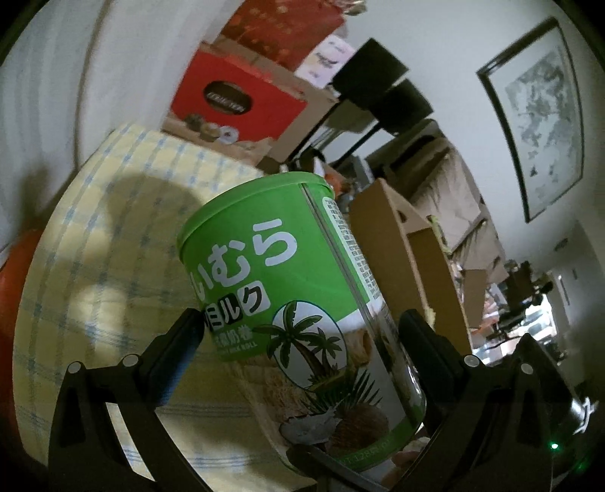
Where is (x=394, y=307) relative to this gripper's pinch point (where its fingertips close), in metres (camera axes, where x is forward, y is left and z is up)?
(0.165, -0.130, -0.053)

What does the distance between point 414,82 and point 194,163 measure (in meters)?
1.023

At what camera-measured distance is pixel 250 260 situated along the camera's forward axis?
0.090 m

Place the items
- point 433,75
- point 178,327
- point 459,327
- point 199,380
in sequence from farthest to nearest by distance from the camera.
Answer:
1. point 433,75
2. point 459,327
3. point 199,380
4. point 178,327

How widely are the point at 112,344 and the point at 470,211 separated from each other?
142.2 cm

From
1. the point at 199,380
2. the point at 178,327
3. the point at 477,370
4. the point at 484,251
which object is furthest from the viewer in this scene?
the point at 484,251

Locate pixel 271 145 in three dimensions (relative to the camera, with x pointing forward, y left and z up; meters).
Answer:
(0.552, 0.074, 0.251)

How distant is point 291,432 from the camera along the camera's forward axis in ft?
0.254

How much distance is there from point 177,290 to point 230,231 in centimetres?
12.5

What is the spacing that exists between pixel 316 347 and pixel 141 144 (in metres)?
0.290

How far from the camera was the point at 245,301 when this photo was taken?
0.291ft

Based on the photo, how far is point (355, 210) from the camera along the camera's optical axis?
0.416m

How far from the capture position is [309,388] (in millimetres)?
79

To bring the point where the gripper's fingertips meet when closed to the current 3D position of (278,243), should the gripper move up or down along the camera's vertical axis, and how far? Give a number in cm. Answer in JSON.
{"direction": "up", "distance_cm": 3.5}

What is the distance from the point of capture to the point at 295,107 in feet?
1.539

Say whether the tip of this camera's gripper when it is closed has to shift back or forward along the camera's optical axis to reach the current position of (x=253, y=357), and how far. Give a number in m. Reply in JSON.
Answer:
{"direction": "back", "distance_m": 0.044}

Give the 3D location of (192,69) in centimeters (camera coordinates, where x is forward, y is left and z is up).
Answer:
(34.5, 22.5, 36.4)

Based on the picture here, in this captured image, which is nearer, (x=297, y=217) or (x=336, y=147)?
(x=297, y=217)

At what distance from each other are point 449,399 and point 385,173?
42.89 inches

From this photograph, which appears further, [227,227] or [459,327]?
[459,327]

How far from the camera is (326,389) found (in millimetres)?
79

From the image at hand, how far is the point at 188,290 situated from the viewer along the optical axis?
0.613 ft

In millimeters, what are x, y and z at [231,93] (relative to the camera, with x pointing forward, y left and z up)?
(414, 148, 326)

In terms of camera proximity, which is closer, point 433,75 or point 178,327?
point 178,327

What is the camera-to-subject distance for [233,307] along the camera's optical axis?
0.091m

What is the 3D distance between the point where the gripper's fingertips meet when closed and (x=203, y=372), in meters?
0.108

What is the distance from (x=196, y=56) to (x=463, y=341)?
78.9 centimetres
